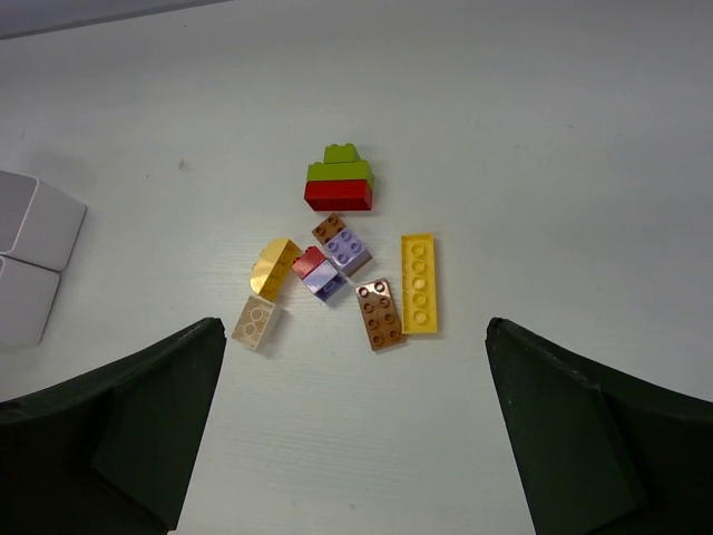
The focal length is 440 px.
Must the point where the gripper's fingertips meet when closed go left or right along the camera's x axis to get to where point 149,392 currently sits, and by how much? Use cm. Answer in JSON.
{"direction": "left", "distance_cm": 4.6}

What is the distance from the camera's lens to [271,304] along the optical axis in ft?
1.40

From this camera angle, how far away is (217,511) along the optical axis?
1.310 ft

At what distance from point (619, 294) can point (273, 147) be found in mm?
382

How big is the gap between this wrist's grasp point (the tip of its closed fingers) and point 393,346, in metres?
0.26

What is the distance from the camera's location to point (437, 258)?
1.373 feet

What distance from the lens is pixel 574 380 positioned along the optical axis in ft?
0.29

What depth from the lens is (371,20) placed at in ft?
1.73

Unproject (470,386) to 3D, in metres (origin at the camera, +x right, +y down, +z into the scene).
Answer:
(0.102, 0.104, 0.377)

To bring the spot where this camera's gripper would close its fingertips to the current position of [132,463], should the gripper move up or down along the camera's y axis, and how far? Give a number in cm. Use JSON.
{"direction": "down", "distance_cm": 2.0}

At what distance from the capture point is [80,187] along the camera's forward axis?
569 mm

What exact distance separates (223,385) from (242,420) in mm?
41

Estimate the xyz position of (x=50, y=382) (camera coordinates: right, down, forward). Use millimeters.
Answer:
(-340, 132, 489)

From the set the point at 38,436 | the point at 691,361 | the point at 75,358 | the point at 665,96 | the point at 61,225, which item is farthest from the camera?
the point at 61,225

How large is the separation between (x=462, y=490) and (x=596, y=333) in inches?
6.71

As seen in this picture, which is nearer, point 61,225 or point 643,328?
point 643,328

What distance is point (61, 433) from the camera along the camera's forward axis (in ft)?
0.23

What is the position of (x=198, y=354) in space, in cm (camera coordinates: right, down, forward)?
(-4.5, 2.6, 12.8)

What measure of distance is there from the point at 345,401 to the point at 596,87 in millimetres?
390

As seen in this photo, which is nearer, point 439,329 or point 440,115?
point 439,329

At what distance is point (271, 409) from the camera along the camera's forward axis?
0.41 m

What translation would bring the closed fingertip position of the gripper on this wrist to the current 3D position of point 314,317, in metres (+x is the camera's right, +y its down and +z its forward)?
(-0.037, 0.030, 0.283)

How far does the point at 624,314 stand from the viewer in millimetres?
363

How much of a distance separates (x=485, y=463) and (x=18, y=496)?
0.36 metres

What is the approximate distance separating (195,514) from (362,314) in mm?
242

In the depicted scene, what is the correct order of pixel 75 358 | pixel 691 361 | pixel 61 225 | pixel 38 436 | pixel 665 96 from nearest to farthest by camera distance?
1. pixel 38 436
2. pixel 691 361
3. pixel 665 96
4. pixel 75 358
5. pixel 61 225

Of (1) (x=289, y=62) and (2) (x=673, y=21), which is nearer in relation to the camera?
(2) (x=673, y=21)
